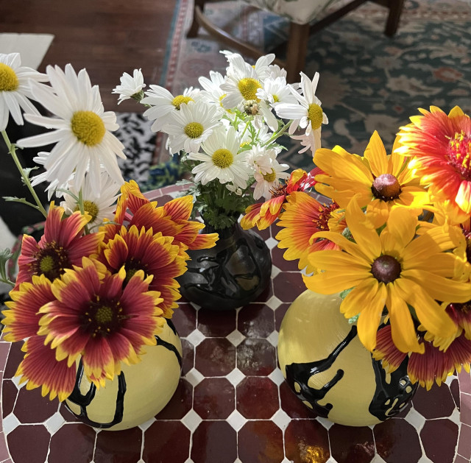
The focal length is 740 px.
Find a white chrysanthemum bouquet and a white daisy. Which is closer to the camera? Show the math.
White chrysanthemum bouquet: at (232, 131), depth: about 54.5 cm
White daisy: at (75, 129), depth: about 44.6 cm
Comparison: 44.6 < 54.5
Closer to the camera: white daisy
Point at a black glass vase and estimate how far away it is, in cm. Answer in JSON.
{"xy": [227, 270], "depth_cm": 65.4}
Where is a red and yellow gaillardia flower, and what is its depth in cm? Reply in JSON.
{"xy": [100, 318], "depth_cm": 45.6}
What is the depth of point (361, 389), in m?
0.556
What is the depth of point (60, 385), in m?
0.457
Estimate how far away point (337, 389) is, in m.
0.561
